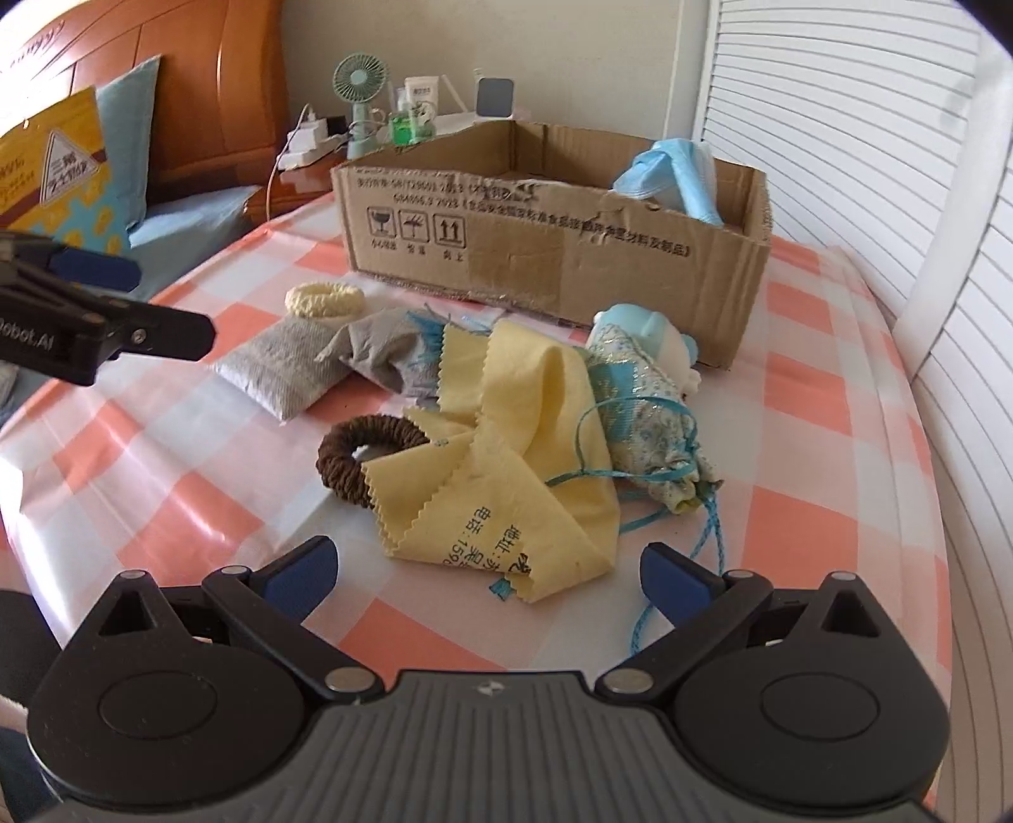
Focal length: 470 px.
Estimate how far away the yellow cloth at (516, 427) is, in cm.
16.8
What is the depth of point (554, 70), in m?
0.772
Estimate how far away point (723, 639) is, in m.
0.065
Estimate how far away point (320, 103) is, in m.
0.823
